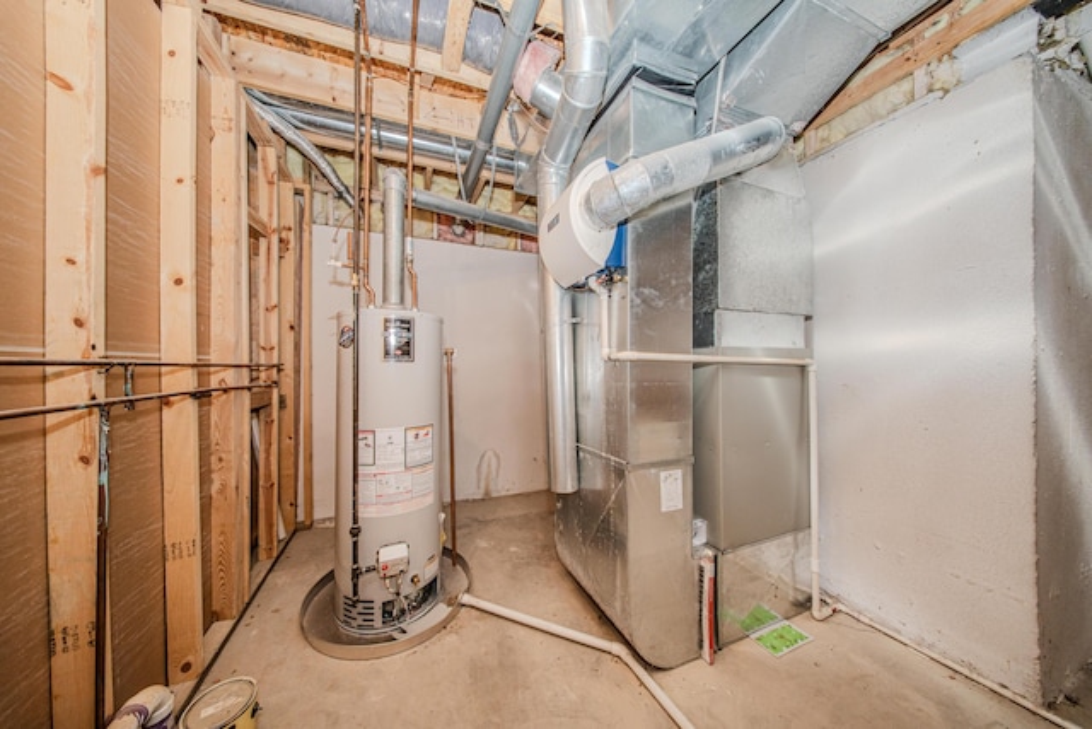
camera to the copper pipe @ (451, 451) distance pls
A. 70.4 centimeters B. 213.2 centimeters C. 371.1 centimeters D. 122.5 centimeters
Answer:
B
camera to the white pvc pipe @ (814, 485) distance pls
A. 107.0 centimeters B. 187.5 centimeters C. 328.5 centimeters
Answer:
B
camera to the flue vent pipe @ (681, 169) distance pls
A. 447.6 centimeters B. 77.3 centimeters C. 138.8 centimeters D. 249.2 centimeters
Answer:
C
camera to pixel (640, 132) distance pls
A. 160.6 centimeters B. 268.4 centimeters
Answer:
A
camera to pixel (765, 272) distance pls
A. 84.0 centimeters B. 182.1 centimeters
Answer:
B
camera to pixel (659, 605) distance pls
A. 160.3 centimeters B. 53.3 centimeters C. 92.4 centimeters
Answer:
A
